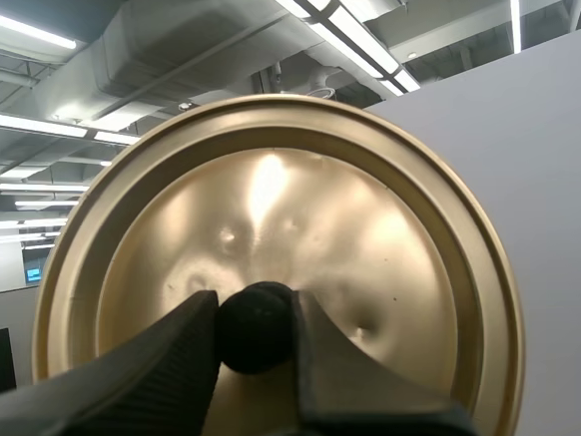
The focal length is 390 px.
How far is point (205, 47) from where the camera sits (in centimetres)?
236.4

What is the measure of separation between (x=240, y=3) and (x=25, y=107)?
254.5 cm

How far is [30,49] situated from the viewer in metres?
2.652

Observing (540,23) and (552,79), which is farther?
(540,23)

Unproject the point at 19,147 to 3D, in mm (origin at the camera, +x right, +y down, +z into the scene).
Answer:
(-2739, -717, 3919)

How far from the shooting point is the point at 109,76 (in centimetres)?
258.1

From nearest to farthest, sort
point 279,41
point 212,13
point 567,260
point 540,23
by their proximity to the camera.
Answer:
point 567,260
point 212,13
point 279,41
point 540,23

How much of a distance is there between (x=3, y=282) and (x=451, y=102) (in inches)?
216.26

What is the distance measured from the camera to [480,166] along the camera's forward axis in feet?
1.556

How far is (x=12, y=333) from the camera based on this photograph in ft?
8.794

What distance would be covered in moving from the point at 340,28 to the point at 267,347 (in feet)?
7.538

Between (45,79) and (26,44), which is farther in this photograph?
(45,79)

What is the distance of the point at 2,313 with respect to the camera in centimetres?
268.9

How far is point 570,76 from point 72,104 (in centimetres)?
325.2

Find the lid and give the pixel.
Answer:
(370, 269)

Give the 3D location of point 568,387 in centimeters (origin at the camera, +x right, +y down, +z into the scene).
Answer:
(28.8, 17.6, 39.8)

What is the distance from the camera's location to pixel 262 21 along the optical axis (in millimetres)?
2169

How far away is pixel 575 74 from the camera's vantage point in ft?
1.353
